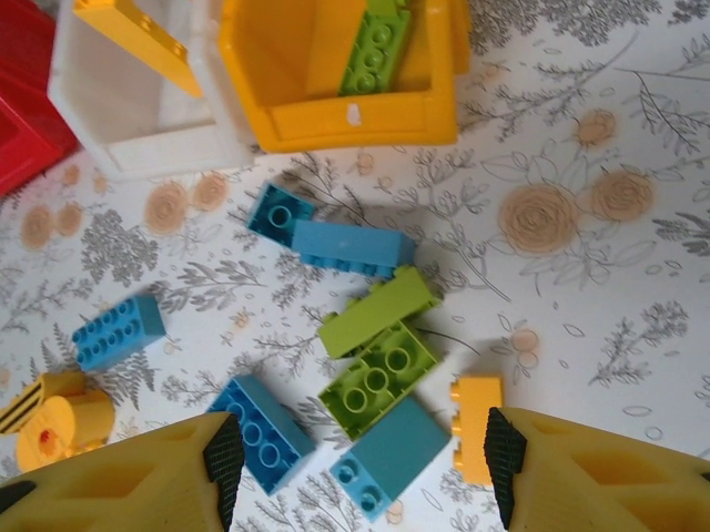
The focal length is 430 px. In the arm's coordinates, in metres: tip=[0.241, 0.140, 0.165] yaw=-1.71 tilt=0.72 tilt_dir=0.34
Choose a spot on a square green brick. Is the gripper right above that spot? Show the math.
Square green brick: pixel (377, 382)
Spot straight below the gripper: (457, 385)
Gap right in the picture ≈ -0.044 m
Gap up in the picture ≈ 0.000 m
Picture right, in the arm's axes = (cos(yaw), sin(yaw)) = (cos(-1.71), sin(-1.71)) = (-0.139, -0.990)
Picture up, in the arm's axes = (-sin(yaw), cos(yaw)) = (0.990, -0.139)
Move = gap right · picture right + gap up · picture up = -0.044 · (-0.139, -0.990) + 0.000 · (0.990, -0.139) = (0.006, 0.044) m
Goal = tip + move = (0.241, 0.140) + (0.006, 0.044) = (0.247, 0.184) m
Distance to move = √(0.006² + 0.044²) = 0.044 m
Lined up (within 0.02 m)? 0.044 ≥ 0.02, so no
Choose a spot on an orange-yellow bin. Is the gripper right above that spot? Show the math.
Orange-yellow bin: pixel (334, 123)
Spot straight below the gripper: (457, 385)
Gap right in the picture ≈ -0.057 m
Gap up in the picture ≈ 0.141 m
Picture right, in the arm's axes = (cos(yaw), sin(yaw)) = (cos(-1.71), sin(-1.71)) = (-0.139, -0.990)
Picture up, in the arm's axes = (-sin(yaw), cos(yaw)) = (0.990, -0.139)
Move = gap right · picture right + gap up · picture up = -0.057 · (-0.139, -0.990) + 0.141 · (0.990, -0.139) = (0.148, 0.037) m
Goal = tip + move = (0.241, 0.140) + (0.148, 0.037) = (0.389, 0.177) m
Distance to move = √(0.148² + 0.037²) = 0.153 m
Lined up (within 0.02 m)? 0.153 ≥ 0.02, so no
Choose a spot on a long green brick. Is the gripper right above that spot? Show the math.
Long green brick: pixel (376, 50)
Spot straight below the gripper: (457, 385)
Gap right in the picture ≈ -0.039 m
Gap up in the picture ≈ 0.198 m
Picture right, in the arm's axes = (cos(yaw), sin(yaw)) = (cos(-1.71), sin(-1.71)) = (-0.139, -0.990)
Picture up, in the arm's axes = (-sin(yaw), cos(yaw)) = (0.990, -0.139)
Move = gap right · picture right + gap up · picture up = -0.039 · (-0.139, -0.990) + 0.198 · (0.990, -0.139) = (0.201, 0.011) m
Goal = tip + move = (0.241, 0.140) + (0.201, 0.011) = (0.442, 0.151) m
Distance to move = √(0.201² + 0.011²) = 0.201 m
Lined up (within 0.02 m)? 0.201 ≥ 0.02, so no
